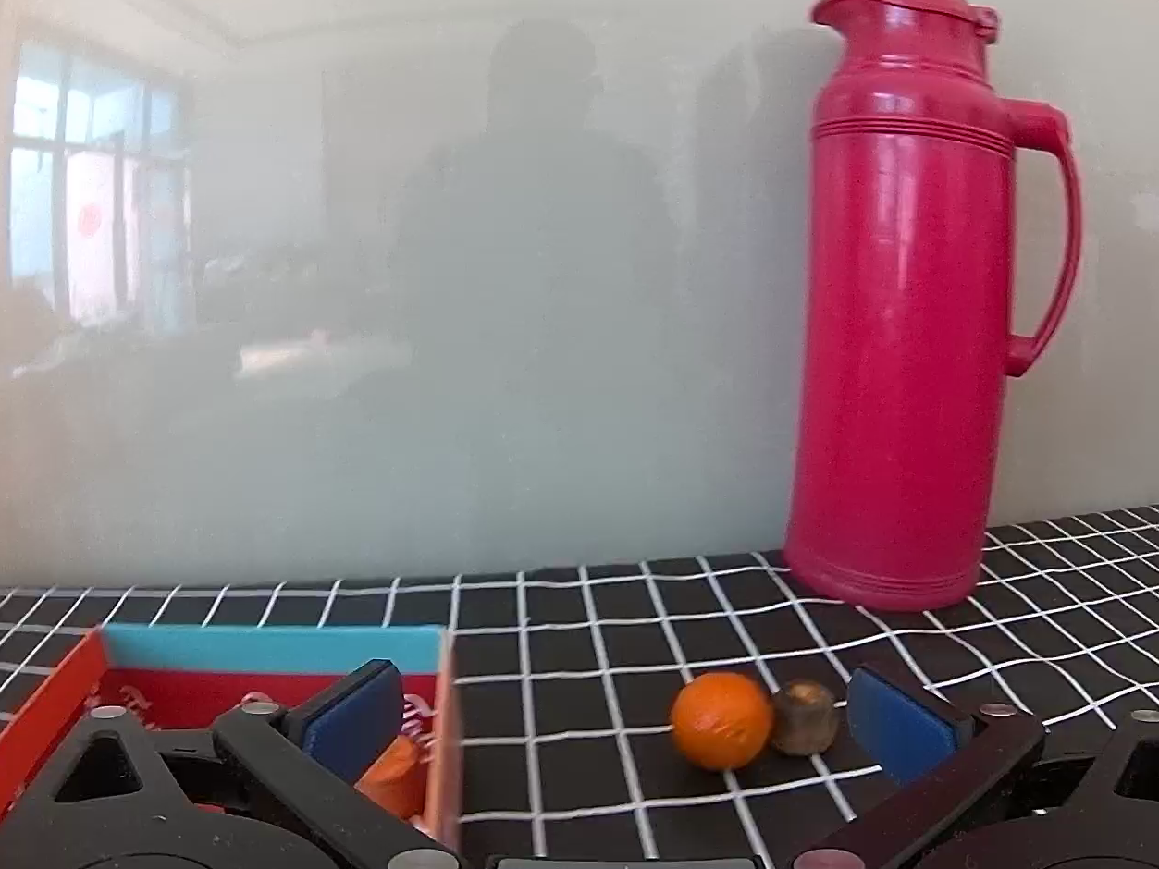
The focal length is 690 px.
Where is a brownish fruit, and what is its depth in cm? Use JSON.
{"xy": [804, 707], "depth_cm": 26.9}
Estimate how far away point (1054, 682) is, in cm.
30.4
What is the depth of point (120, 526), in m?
0.414
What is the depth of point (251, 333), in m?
0.396
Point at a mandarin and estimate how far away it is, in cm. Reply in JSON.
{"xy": [721, 711], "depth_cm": 25.4}
